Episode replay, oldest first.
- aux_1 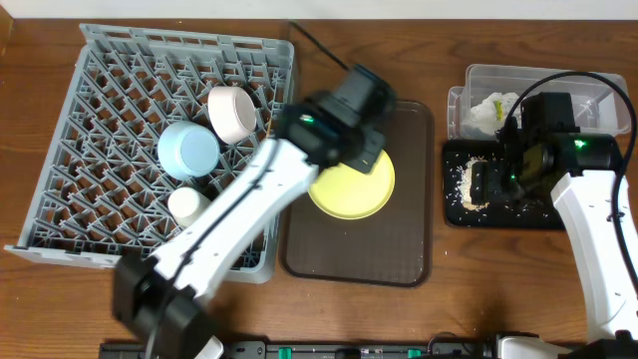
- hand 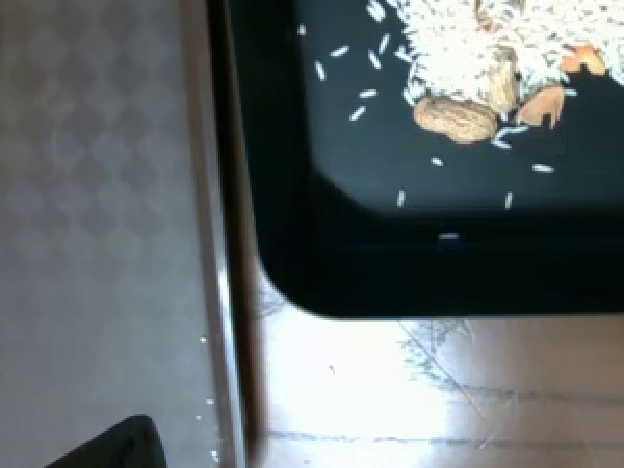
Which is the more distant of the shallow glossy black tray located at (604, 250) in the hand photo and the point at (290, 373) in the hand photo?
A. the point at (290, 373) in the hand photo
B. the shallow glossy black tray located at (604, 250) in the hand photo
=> A
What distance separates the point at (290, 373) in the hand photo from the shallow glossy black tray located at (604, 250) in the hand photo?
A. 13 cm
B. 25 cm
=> A
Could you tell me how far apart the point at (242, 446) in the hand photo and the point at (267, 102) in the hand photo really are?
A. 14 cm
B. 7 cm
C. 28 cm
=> A
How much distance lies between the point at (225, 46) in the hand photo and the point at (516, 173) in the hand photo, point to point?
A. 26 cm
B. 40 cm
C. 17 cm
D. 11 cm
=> D
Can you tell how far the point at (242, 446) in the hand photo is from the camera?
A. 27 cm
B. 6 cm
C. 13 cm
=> A
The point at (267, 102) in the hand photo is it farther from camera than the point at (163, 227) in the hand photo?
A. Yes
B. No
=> B
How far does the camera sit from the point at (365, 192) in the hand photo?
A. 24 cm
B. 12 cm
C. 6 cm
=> A
